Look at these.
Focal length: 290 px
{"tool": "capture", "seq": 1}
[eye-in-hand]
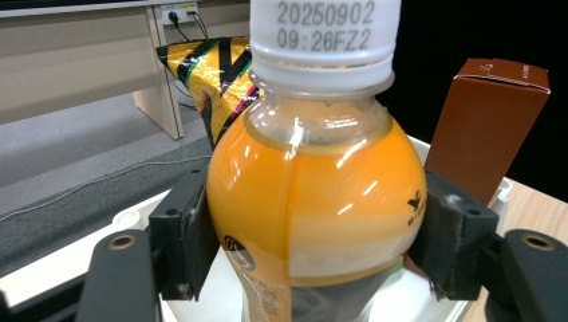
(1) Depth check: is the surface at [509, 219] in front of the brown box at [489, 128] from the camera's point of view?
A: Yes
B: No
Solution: B: No
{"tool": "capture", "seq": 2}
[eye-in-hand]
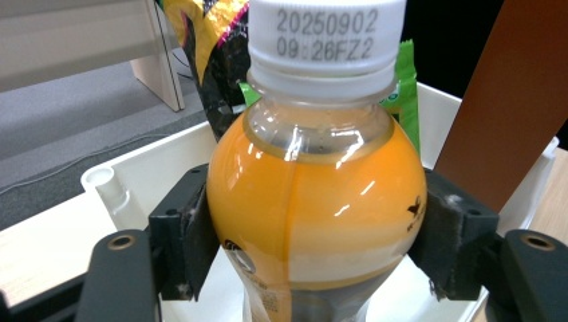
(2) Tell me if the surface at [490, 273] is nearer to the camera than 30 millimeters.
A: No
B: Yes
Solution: A: No
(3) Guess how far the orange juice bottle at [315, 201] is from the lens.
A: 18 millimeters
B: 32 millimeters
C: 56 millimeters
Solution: C: 56 millimeters
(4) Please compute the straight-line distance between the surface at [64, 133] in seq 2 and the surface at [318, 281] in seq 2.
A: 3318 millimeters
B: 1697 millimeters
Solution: B: 1697 millimeters
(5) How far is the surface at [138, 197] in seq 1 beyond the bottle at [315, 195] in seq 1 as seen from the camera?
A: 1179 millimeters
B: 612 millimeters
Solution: A: 1179 millimeters
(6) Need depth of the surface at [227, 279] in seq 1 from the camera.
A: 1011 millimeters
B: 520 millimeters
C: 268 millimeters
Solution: C: 268 millimeters
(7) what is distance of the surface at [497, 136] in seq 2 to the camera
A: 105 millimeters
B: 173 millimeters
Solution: B: 173 millimeters
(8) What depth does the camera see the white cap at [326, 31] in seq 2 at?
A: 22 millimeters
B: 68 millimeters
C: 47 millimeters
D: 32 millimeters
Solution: C: 47 millimeters
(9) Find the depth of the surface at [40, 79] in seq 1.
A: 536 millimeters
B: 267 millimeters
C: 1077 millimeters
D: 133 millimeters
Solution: C: 1077 millimeters
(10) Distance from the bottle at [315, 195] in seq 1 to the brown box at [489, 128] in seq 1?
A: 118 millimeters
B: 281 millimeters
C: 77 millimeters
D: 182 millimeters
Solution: D: 182 millimeters
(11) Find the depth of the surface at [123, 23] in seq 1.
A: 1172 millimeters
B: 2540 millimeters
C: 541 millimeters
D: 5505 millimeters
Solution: A: 1172 millimeters
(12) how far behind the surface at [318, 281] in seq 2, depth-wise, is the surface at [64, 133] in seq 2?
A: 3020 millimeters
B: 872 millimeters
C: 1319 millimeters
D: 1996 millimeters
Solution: C: 1319 millimeters
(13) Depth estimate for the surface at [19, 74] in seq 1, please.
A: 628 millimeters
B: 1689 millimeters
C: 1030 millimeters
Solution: C: 1030 millimeters
